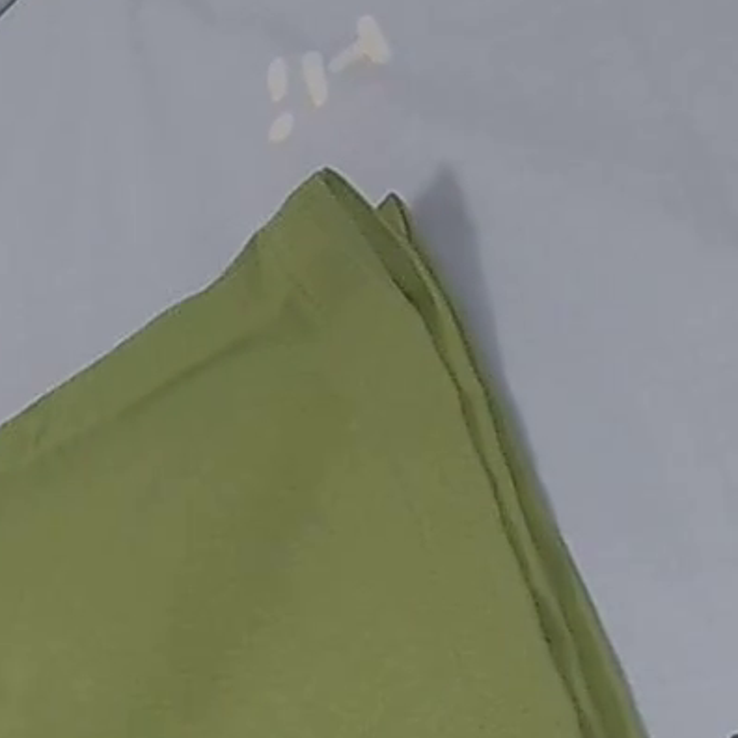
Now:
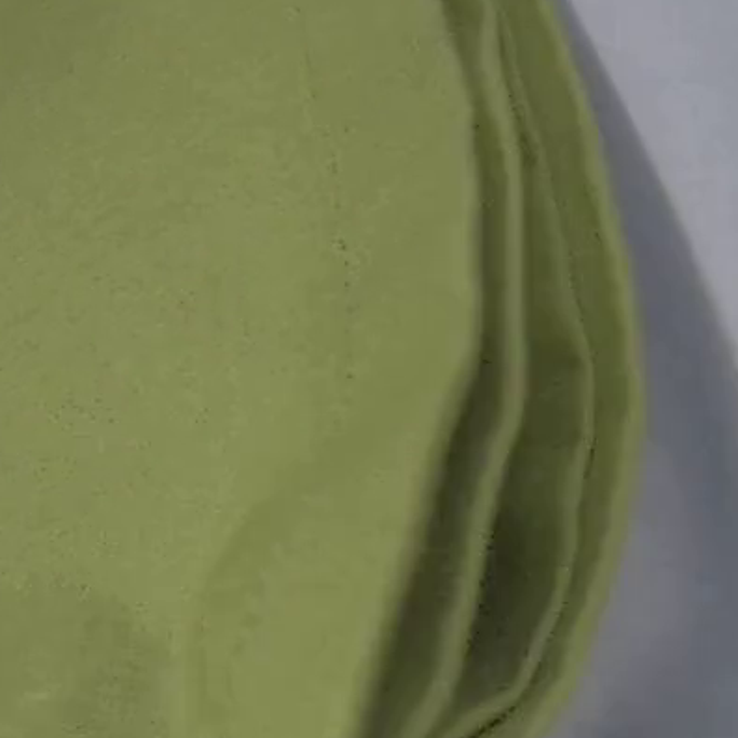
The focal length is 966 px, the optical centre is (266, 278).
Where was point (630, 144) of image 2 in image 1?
[640, 714]
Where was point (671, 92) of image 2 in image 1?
[661, 684]
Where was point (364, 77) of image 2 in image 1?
[489, 675]
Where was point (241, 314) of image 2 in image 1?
out of view
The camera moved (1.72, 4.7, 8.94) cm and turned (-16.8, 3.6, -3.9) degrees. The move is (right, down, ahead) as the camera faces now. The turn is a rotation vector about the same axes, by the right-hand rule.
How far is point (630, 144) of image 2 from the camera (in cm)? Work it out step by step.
In image 1: (640, 714)
Lens distortion: too large to triangulate
Estimated depth ≈ 9.4 cm
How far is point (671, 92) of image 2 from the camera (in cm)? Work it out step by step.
In image 1: (661, 684)
Lens distortion: too large to triangulate
Estimated depth ≈ 9.3 cm
